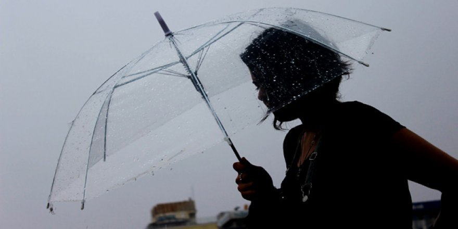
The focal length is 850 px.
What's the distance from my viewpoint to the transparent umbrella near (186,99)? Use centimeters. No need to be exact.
Roughly 202 cm.

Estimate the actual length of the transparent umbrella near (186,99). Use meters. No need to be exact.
Roughly 0.88 m.

